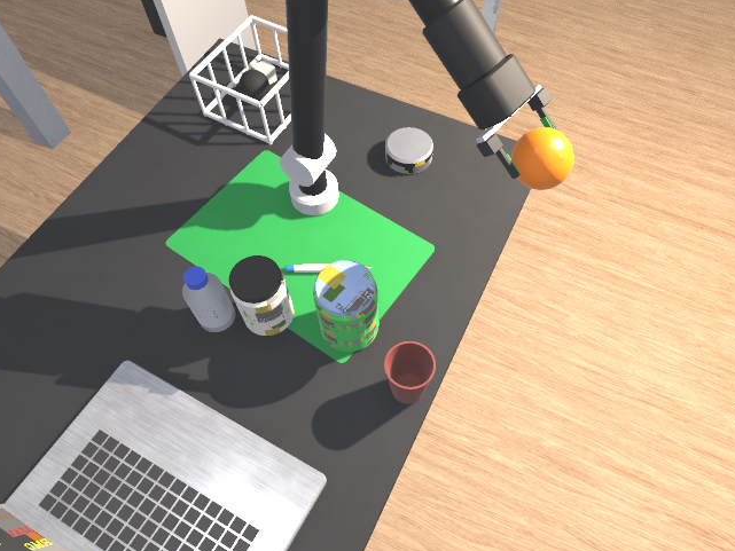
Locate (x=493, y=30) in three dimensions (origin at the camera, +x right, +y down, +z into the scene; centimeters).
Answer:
(51.7, -100.2, 237.3)

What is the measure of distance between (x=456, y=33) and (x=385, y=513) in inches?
53.14

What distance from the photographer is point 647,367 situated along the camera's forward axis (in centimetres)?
178.5

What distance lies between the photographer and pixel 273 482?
756mm

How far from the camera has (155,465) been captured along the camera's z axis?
0.77 m

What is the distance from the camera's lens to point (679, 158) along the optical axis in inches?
87.14

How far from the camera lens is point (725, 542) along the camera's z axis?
1.52 meters

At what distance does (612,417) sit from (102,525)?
144.8 cm

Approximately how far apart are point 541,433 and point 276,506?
45.43 inches

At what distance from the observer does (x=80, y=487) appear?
29.99 inches

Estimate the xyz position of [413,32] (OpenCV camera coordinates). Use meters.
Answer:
(0.208, -1.092, 2.628)

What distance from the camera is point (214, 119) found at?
1.10 m

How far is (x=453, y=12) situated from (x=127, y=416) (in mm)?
658

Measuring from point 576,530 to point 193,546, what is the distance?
3.937 feet

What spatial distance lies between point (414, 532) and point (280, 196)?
104.2 centimetres

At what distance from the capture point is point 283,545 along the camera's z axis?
2.354ft

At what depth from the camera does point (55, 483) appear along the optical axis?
2.510ft

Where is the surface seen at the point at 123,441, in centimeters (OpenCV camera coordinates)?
(-32.7, 22.4, 79.1)
